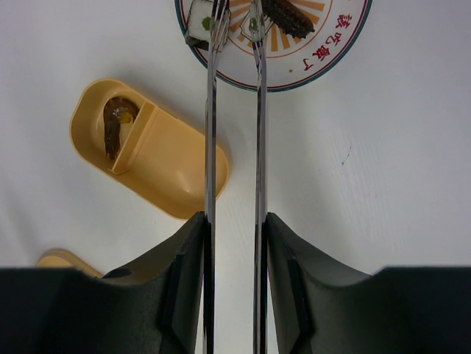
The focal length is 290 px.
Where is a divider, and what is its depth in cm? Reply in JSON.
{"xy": [148, 112], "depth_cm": 33.6}
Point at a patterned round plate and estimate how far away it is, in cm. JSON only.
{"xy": [296, 60], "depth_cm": 31.0}
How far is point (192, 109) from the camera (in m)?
0.345
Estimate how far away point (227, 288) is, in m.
0.391
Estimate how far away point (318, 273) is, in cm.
7.2
